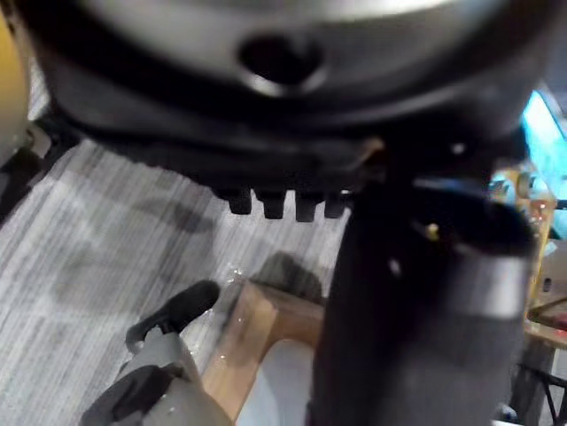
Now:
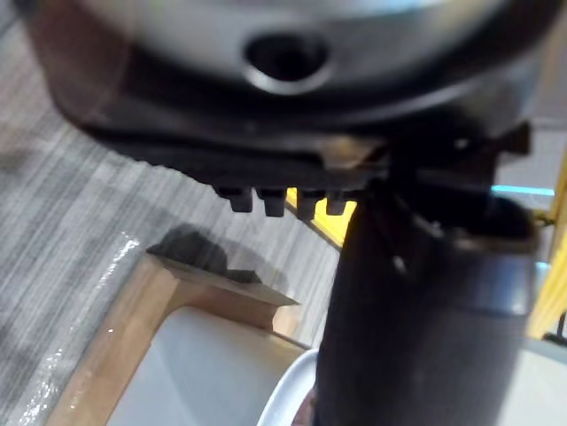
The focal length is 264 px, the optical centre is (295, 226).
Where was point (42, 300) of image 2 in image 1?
hidden
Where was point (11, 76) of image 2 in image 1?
hidden
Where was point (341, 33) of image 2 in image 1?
moved
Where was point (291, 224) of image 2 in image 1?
hidden
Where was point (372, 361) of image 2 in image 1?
on the gripper
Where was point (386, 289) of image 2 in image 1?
on the gripper
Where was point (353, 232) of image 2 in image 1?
on the gripper
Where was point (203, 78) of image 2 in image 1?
on the gripper
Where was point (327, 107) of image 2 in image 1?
on the gripper
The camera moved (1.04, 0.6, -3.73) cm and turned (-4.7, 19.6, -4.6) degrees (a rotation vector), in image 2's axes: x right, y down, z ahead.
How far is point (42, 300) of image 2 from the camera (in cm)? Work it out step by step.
Match in image 1: hidden, so can't triangulate
Depth: about 52.0 cm
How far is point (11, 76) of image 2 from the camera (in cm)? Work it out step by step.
Match in image 1: hidden, so can't triangulate
Depth: about 42.3 cm
